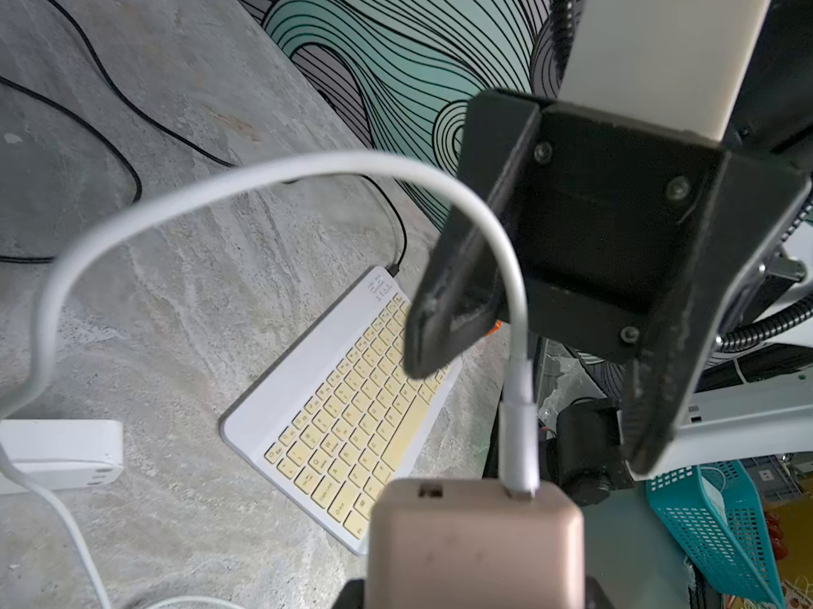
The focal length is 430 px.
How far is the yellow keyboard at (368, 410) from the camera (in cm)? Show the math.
Real size ~ 14.5 cm
Edges: (295, 346), (417, 454)
Size in the image = sqrt((417 - 295)**2 + (454 - 346)**2) = 163 px
Depth = focal length * real size / size in the image = 430 * 14.5 / 163 = 38.3 cm
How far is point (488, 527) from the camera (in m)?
0.08
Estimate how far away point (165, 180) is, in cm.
34.4
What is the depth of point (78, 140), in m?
0.31
